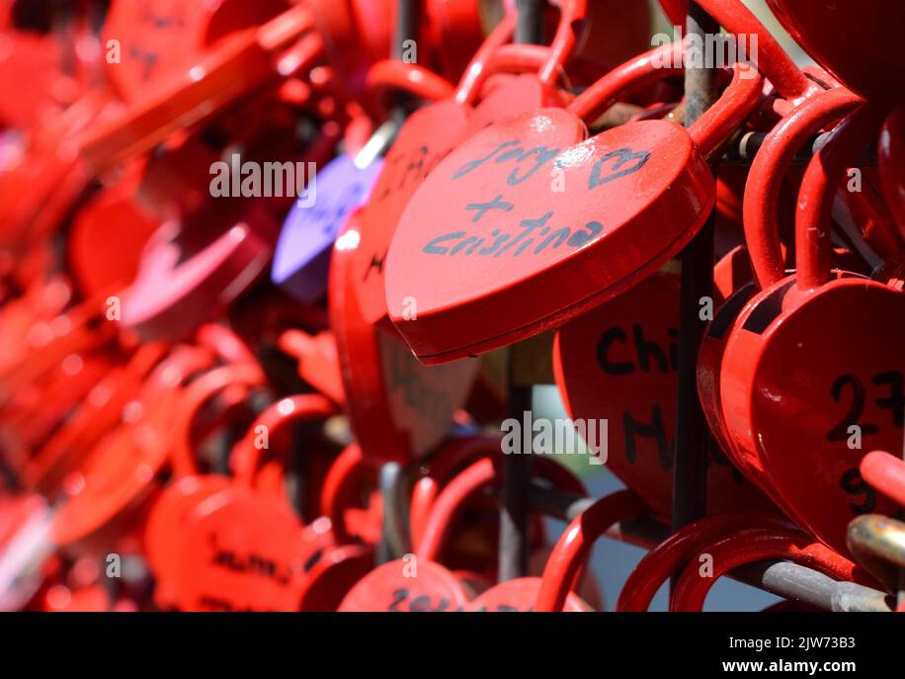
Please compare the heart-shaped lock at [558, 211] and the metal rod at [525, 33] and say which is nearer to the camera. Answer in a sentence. The heart-shaped lock is closer to the camera.
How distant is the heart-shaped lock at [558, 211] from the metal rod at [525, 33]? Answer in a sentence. I get 0.099 m.
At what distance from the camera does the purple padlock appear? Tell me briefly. Roughly 0.519 m.
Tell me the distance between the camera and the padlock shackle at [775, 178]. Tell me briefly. Maybe 0.372 m.
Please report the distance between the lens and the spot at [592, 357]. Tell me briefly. 0.421 m or so.
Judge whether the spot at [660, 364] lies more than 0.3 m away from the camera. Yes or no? yes
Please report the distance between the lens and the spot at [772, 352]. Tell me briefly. Maybe 0.361 m.
